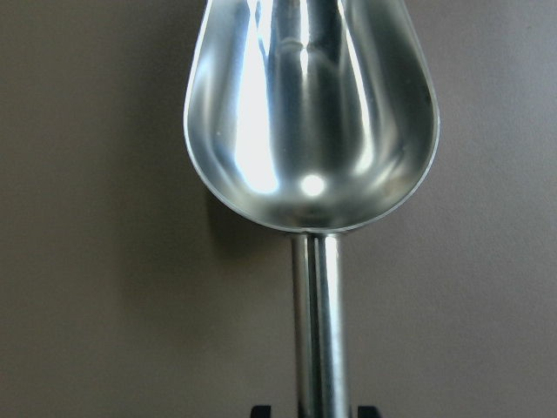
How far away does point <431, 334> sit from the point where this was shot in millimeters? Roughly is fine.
about 189 mm
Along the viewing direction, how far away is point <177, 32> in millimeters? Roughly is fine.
about 199 mm
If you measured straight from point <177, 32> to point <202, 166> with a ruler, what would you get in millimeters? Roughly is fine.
about 91 mm
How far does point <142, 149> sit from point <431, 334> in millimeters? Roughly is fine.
about 163 mm
